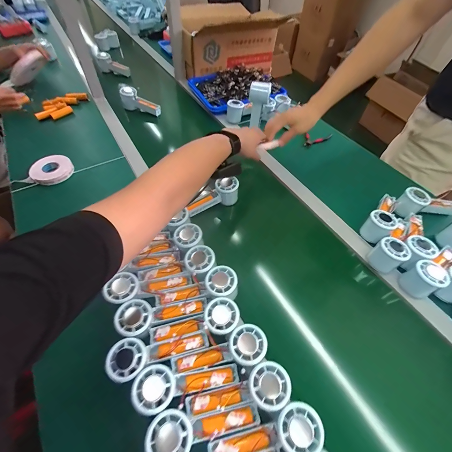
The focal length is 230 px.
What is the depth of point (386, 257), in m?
0.469
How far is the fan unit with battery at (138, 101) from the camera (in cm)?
84.1
